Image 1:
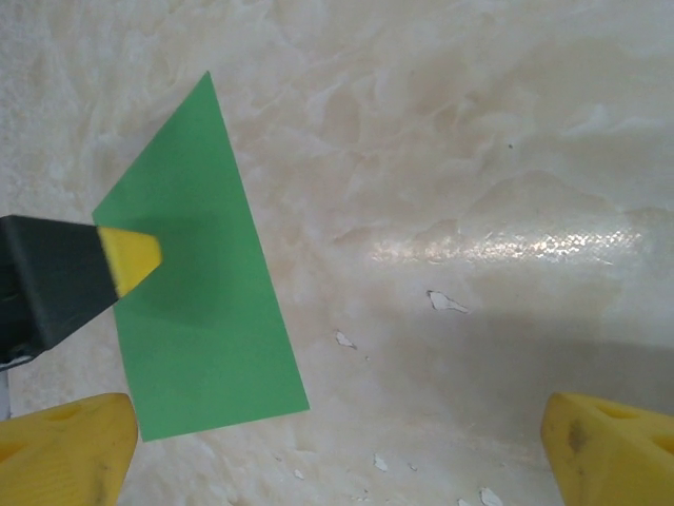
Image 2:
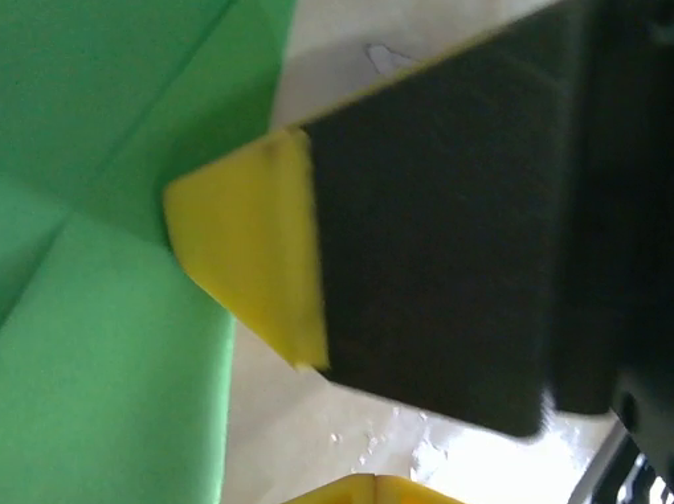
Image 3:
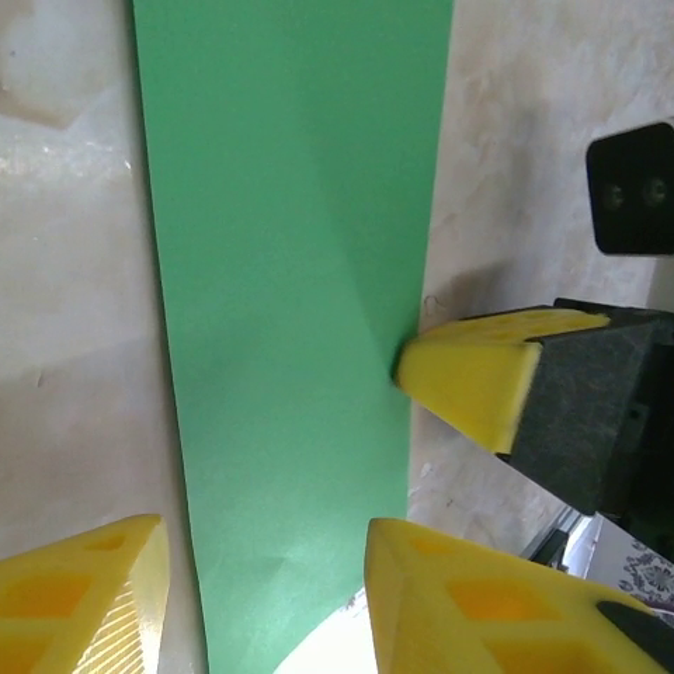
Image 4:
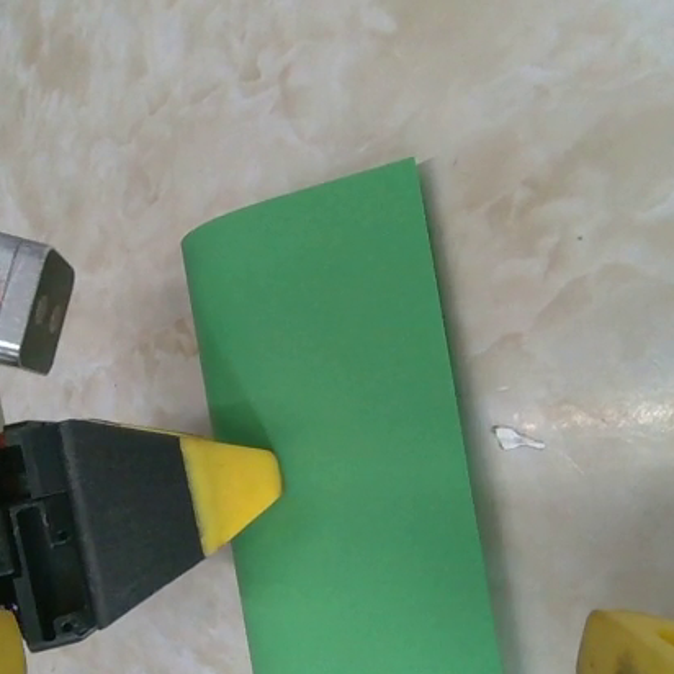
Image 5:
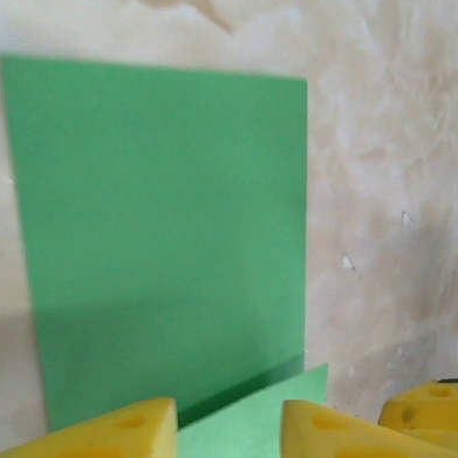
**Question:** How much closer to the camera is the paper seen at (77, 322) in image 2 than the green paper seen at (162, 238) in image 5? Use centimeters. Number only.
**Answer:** 4.2

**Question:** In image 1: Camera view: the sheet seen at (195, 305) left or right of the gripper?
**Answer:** left

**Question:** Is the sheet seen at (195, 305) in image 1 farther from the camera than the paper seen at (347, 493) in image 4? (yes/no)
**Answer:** yes

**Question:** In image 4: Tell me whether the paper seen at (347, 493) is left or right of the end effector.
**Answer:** right

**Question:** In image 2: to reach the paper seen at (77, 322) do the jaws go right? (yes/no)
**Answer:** no

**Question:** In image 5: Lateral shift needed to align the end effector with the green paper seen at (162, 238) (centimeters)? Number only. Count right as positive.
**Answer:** -1.9

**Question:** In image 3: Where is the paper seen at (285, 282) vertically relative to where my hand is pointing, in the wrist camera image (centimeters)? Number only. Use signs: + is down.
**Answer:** -2.8

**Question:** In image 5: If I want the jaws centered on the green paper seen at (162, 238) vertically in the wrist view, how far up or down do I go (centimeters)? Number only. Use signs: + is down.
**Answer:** -2.0

